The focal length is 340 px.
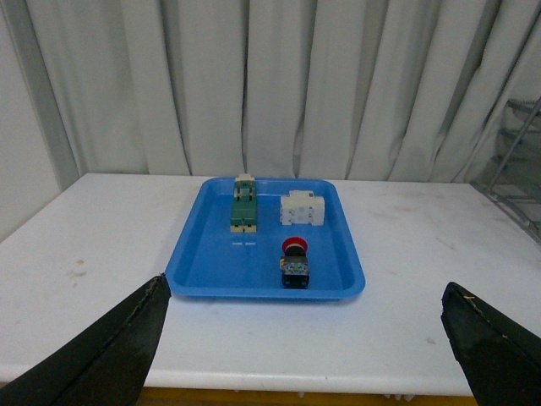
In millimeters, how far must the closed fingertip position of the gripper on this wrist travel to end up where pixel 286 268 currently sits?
361

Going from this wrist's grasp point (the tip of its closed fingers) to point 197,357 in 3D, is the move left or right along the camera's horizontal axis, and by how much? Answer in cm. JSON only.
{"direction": "left", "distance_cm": 9.0}

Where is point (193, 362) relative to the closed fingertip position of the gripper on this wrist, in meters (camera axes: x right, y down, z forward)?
(-0.093, 0.148, 0.267)

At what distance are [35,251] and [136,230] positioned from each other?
6.08 inches

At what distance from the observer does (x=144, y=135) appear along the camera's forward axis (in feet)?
2.280

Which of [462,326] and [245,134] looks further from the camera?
[245,134]

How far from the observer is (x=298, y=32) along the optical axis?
572mm

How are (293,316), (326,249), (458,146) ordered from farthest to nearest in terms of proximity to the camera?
(458,146) > (326,249) > (293,316)

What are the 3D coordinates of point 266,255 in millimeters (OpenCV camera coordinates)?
(-6, 73, 529)

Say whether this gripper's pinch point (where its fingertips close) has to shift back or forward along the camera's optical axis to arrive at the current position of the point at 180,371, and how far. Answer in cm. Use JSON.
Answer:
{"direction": "forward", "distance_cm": 25.8}

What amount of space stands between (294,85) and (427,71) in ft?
0.792

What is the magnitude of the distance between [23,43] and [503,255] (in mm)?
883

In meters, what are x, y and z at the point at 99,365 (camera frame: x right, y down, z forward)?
(-0.034, 0.032, 0.067)

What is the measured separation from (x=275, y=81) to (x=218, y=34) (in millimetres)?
127

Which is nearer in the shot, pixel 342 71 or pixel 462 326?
pixel 462 326

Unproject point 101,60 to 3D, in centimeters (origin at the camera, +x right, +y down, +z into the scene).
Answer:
(-31.1, -27.2, 61.8)

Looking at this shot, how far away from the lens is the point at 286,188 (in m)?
0.686

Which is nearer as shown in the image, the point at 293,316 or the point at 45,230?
the point at 293,316

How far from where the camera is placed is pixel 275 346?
0.389 meters

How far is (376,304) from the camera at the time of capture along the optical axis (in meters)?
0.447

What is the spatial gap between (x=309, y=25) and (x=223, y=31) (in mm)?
149

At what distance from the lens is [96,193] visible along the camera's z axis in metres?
0.698

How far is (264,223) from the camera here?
60.3cm

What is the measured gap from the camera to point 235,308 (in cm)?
43.8

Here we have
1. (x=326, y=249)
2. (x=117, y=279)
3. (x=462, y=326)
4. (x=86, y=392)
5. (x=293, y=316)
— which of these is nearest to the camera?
(x=86, y=392)

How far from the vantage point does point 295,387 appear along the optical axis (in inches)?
14.00

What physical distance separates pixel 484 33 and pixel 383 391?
609mm
